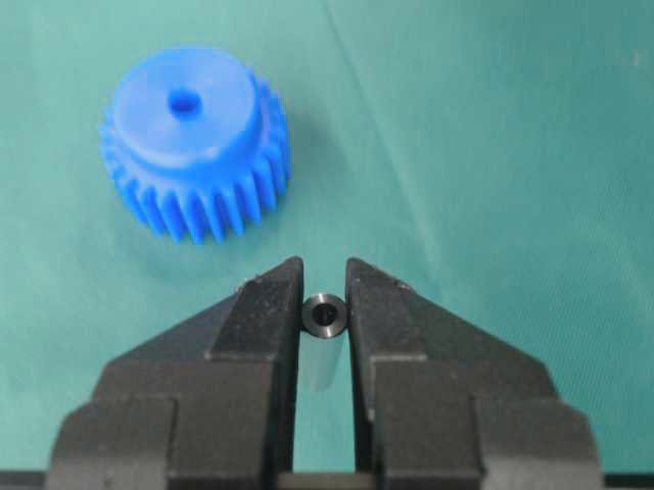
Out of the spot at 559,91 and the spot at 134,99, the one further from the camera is the spot at 559,91.
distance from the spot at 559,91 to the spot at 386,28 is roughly 0.09 m
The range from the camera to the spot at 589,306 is 0.27 m.
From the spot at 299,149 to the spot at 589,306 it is 0.15 m.
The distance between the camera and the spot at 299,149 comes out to 0.31 m.
